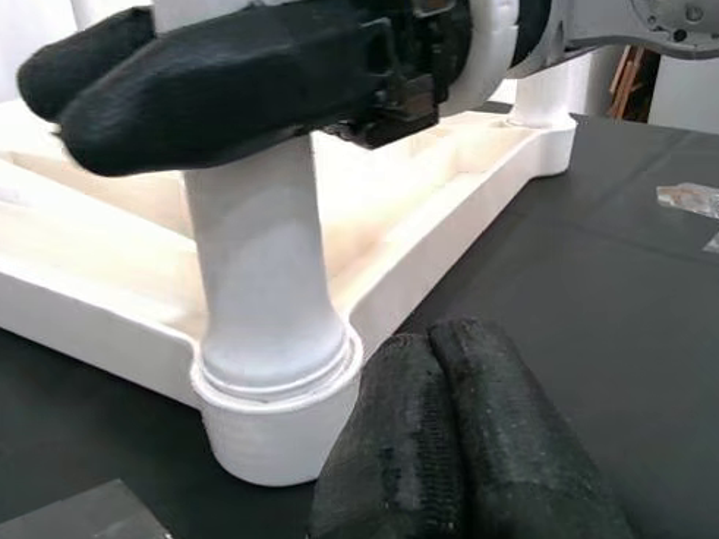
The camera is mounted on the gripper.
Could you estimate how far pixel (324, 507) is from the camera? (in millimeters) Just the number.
64

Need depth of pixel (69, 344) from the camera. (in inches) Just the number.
10.1

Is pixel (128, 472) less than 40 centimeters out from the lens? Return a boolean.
true

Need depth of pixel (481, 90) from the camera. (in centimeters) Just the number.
16.4

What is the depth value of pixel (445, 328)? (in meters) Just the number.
0.087

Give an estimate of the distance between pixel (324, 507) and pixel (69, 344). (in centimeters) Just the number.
22.5

